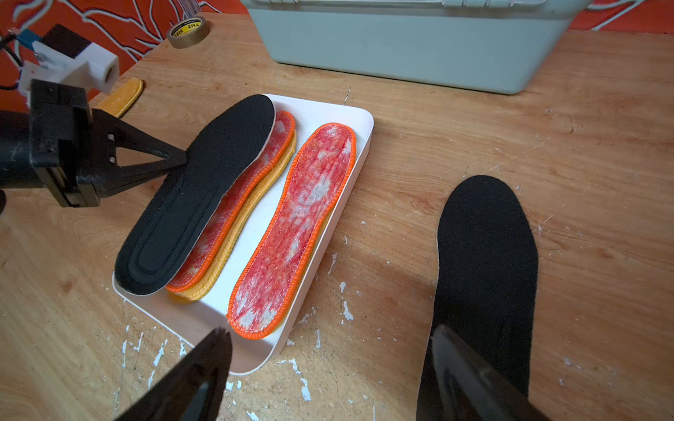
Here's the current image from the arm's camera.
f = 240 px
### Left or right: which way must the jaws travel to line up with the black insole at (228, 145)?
Left.

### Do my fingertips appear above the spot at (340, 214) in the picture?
No.

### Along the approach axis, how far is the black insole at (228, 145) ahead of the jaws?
0.208 meters.

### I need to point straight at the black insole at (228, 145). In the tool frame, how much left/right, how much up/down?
0.119 meters left and 0.024 meters up.

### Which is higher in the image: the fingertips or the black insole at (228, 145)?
The black insole at (228, 145).

